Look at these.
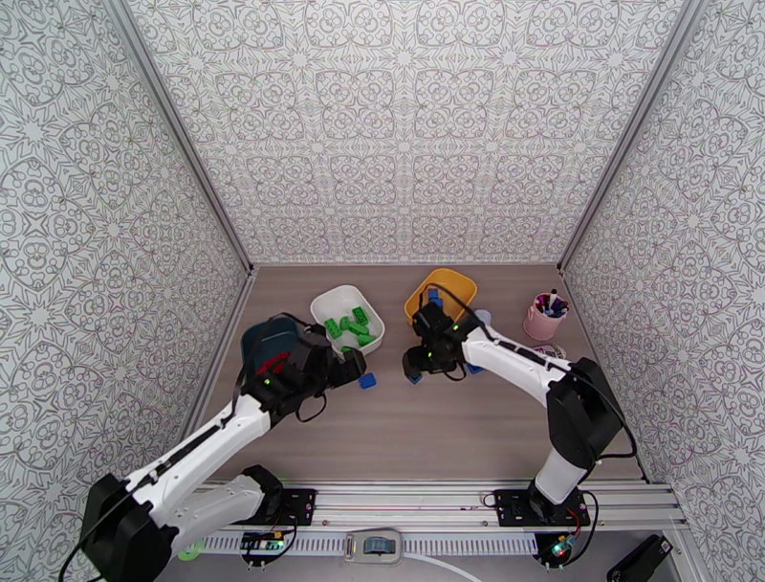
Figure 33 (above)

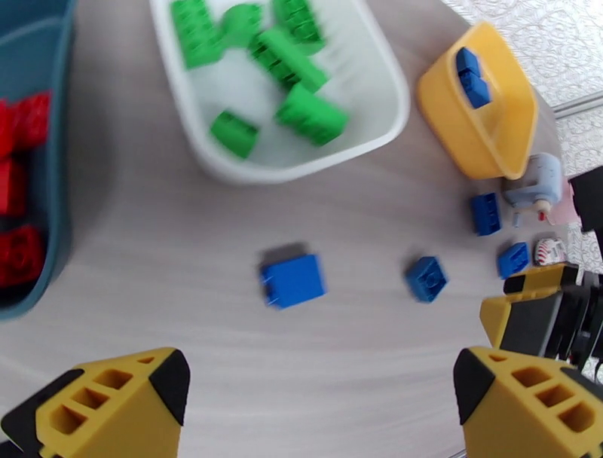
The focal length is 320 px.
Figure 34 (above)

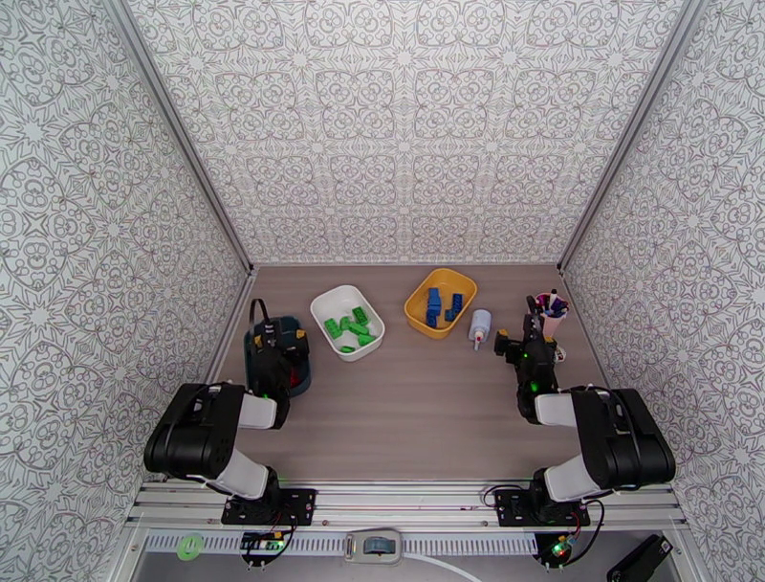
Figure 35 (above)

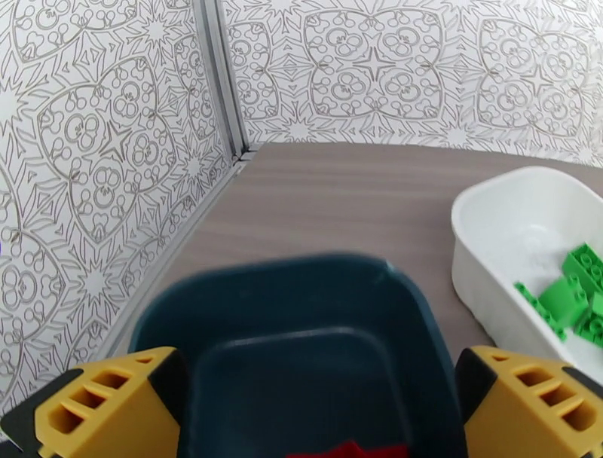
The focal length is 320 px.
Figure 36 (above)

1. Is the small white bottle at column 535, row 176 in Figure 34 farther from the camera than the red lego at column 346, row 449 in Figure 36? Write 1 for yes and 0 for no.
1
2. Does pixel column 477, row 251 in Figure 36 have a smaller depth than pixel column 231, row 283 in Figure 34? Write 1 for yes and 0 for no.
1
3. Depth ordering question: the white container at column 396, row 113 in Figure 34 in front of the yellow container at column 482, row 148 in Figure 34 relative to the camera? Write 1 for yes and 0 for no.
1
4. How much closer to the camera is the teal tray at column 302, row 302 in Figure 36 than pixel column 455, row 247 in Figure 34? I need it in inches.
5.1
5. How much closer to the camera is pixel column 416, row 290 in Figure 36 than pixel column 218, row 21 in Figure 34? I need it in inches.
2.7
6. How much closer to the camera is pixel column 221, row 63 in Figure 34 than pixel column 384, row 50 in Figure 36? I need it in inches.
6.0
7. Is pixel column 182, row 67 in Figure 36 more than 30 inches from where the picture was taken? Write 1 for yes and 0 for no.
0
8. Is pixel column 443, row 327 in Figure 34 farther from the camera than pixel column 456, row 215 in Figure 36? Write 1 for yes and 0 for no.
1
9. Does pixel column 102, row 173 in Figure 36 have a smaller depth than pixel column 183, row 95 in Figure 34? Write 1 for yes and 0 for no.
0
